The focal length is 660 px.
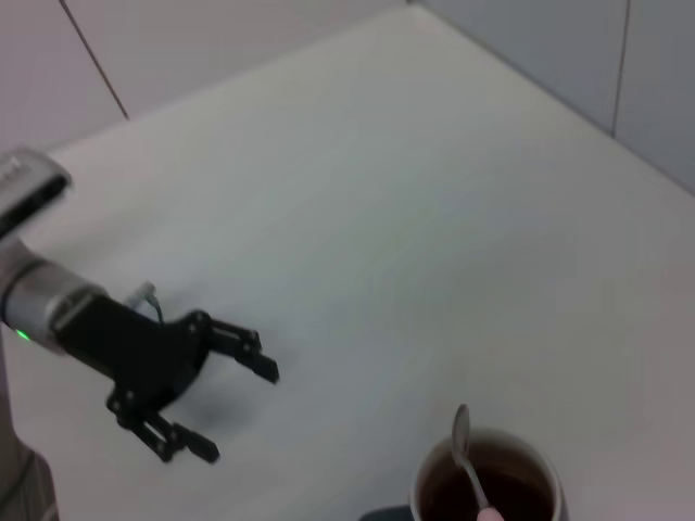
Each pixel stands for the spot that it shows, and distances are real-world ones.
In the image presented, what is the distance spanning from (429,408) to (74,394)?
0.965ft

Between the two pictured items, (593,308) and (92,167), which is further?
(92,167)

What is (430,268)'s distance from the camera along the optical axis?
56.2 centimetres

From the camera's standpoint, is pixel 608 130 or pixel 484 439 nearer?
pixel 484 439

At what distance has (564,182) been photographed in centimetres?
59.7

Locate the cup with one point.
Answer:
(487,491)

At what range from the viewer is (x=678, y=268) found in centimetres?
51.4

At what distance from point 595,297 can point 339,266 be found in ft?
0.702

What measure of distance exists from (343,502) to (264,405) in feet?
0.330

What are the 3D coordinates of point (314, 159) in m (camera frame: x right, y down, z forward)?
(-0.043, -0.108, 0.690)

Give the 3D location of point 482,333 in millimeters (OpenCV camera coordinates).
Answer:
(99, 56, 510)

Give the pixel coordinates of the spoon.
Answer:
(468, 465)

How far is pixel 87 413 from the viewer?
0.533 m

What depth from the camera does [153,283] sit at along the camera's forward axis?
2.009 feet

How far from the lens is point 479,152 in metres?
0.647

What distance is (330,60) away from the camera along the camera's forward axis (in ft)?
2.649

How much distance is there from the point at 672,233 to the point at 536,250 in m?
0.106

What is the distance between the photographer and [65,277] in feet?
1.601
